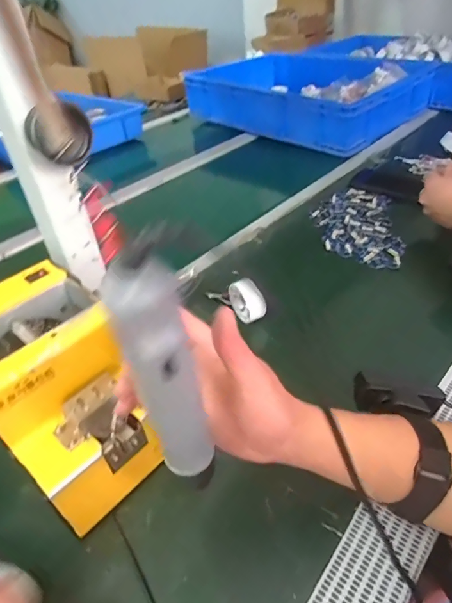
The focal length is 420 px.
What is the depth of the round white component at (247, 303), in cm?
54.0
